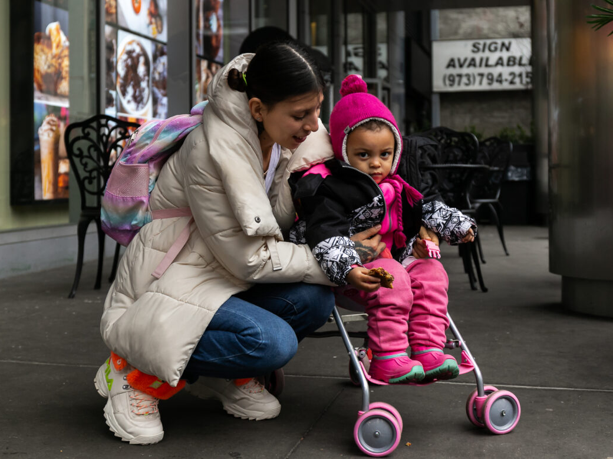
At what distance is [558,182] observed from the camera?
162 inches

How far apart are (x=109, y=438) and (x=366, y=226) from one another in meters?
1.02

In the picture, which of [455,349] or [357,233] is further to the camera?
[455,349]

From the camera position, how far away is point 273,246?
2091 mm

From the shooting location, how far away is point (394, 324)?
2.10 metres

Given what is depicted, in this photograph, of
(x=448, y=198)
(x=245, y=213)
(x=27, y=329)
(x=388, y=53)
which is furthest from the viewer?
(x=388, y=53)

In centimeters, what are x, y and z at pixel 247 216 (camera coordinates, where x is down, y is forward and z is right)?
(-4, 200, -16)

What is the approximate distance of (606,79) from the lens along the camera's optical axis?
3.78 meters

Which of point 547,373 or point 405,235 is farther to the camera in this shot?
point 547,373

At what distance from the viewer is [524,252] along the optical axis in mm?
7352

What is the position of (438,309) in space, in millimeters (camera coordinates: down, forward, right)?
(245, 2203, 404)

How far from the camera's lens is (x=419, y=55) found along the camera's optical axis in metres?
22.9

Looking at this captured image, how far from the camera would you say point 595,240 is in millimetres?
3874

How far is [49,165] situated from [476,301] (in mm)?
3843

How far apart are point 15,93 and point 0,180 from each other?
724 millimetres

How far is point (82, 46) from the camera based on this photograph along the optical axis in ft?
21.8

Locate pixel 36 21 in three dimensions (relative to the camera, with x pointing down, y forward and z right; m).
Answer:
(-1.74, 6.04, -2.25)

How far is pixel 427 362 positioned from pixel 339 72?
1342 centimetres

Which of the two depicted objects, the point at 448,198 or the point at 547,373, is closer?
the point at 547,373

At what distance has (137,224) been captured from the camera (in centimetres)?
232

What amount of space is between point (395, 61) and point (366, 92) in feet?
57.1

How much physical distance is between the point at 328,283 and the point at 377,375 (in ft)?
1.01

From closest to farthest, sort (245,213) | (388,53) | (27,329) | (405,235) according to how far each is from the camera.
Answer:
1. (245,213)
2. (405,235)
3. (27,329)
4. (388,53)
